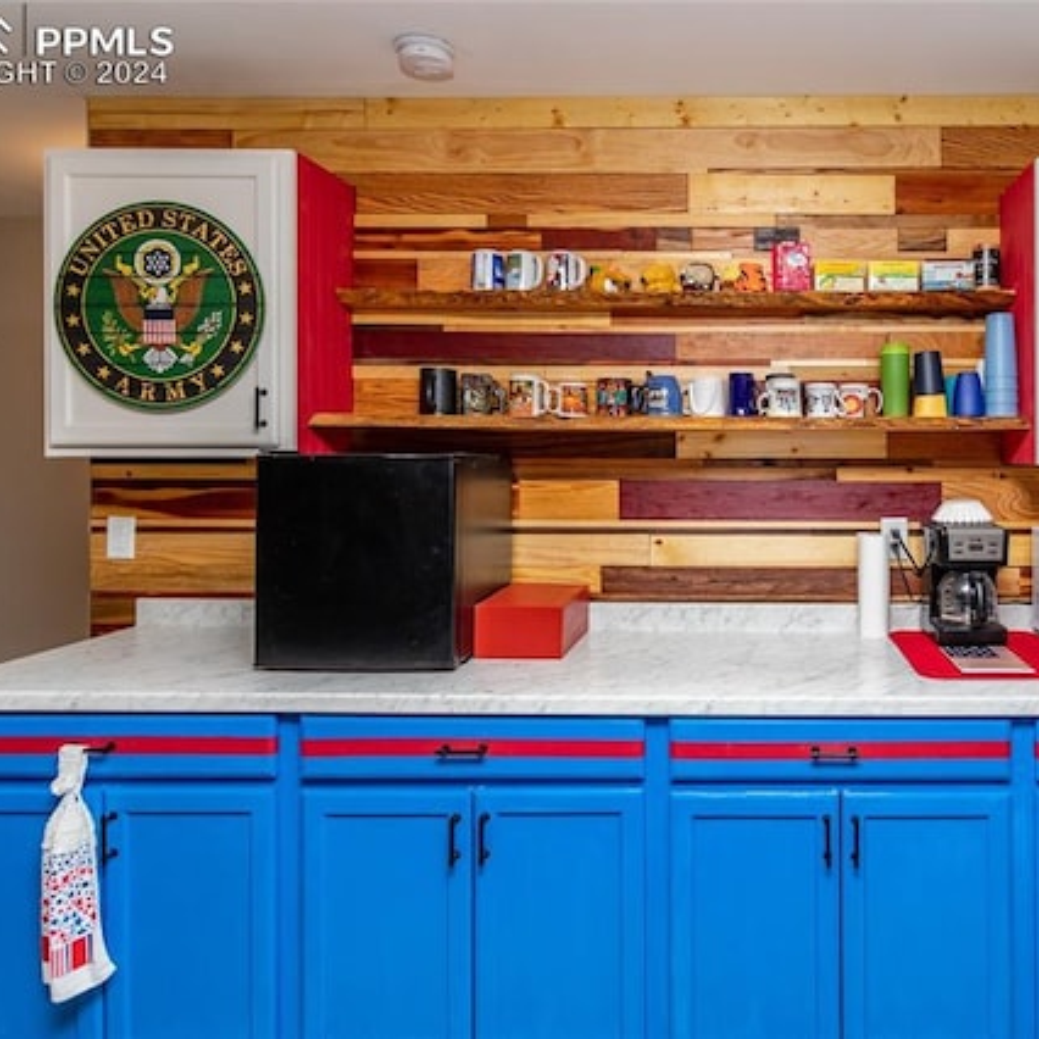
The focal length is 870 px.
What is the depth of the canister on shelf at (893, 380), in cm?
238.3
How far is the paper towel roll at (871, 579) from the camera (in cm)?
240.2
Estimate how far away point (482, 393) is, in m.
2.40
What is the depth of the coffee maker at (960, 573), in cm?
224.6
